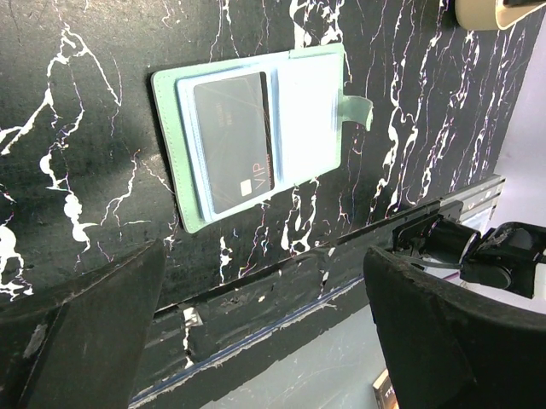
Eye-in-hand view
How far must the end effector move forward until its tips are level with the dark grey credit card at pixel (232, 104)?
It's 101 mm.
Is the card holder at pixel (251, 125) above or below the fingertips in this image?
In the image, the card holder at pixel (251, 125) is above the fingertips.
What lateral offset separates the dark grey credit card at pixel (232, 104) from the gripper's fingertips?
That's 20 mm left.
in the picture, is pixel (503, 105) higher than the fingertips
Yes.
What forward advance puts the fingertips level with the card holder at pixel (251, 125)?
Around 103 mm to go.
